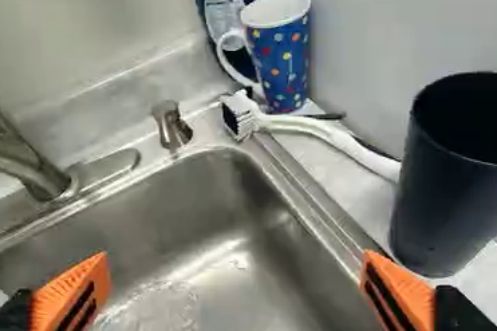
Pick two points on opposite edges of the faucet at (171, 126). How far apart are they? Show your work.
Physical span: about 6.8 cm
Endpoints: (158, 105), (182, 145)
Apparent span = sqrt((182 - 158)^2 + (145 - 105)^2) = 47 px
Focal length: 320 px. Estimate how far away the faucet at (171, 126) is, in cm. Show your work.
Distance from the camera = focal length * physical span / apparent span = 320 * 6.8 / 47 = 46.3 cm
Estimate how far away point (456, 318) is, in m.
0.116
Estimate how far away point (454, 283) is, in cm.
29.1
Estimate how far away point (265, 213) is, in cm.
46.9
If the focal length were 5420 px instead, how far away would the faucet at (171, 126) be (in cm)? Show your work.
Distance from the camera = focal length * physical span / apparent span = 5420 * 6.8 / 47 = 784.2 cm
